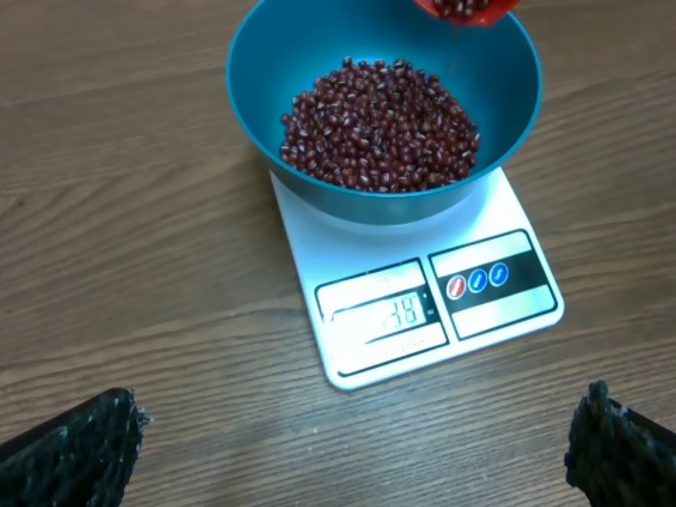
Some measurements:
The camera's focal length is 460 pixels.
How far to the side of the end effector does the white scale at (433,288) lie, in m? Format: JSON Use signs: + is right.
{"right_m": 0.043}
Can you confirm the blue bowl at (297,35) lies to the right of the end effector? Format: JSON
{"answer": false}
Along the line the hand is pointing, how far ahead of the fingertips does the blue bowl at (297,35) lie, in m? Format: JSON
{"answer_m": 0.248}
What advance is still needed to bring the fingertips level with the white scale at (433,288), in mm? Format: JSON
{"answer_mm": 172}
